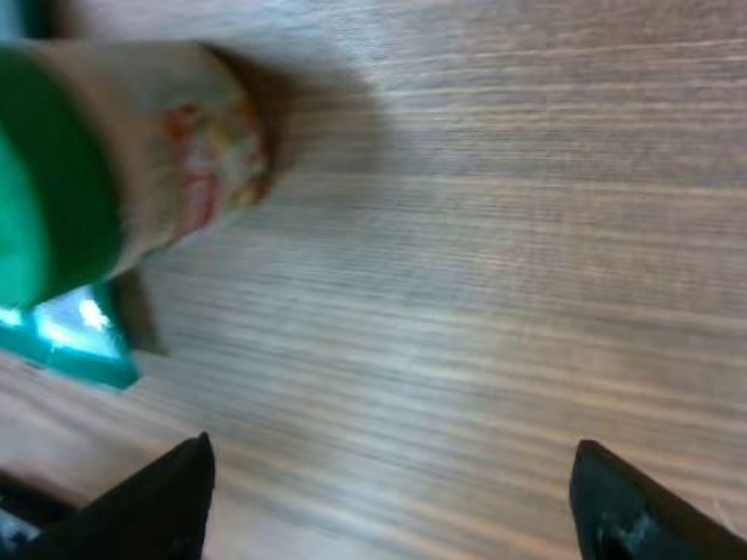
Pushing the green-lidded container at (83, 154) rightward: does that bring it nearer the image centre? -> Yes.
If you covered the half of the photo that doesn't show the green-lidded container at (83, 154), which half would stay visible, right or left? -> Left.
